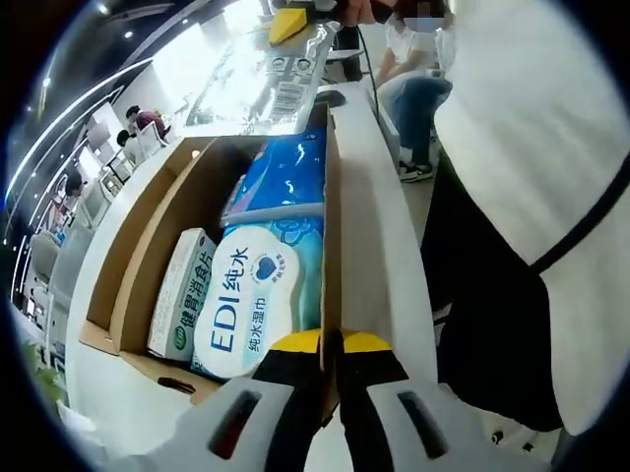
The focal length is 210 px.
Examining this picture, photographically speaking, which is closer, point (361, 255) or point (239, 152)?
point (361, 255)

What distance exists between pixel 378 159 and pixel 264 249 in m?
0.210

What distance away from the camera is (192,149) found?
26.5cm

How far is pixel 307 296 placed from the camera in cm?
12.6

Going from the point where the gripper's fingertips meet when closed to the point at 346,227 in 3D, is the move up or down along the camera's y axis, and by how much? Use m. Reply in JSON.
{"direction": "up", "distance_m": 0.064}

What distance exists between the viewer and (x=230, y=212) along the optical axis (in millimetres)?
178

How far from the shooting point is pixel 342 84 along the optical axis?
546 millimetres

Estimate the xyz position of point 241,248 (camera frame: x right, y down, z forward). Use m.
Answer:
(-0.061, 0.006, 0.144)

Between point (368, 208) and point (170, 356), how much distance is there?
0.235 m

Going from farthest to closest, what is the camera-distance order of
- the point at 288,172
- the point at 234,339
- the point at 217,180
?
the point at 217,180 → the point at 288,172 → the point at 234,339

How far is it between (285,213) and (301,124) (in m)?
0.073

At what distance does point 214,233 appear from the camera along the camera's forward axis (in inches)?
8.41

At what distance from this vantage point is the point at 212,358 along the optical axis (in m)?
0.103

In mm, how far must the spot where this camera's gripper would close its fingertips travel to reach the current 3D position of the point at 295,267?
37

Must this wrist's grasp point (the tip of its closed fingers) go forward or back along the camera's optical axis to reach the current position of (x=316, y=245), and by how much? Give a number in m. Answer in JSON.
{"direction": "forward", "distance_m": 0.022}

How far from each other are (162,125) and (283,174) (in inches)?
135.19

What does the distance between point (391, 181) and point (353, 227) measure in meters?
0.083

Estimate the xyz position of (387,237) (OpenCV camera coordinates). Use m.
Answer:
(0.061, -0.003, 0.199)

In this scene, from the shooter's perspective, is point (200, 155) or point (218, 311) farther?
point (200, 155)

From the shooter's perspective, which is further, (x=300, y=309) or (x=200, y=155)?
(x=200, y=155)

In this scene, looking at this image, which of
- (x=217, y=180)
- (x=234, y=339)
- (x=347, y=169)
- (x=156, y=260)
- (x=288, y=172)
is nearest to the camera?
(x=234, y=339)

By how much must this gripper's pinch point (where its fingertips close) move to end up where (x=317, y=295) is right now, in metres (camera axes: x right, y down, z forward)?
(-0.002, -0.015, 0.007)

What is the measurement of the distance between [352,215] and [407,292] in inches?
3.92

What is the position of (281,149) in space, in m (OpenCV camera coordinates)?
(-0.049, -0.101, 0.213)

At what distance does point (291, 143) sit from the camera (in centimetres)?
21.7

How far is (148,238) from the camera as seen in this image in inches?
5.38

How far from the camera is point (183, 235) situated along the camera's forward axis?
161mm
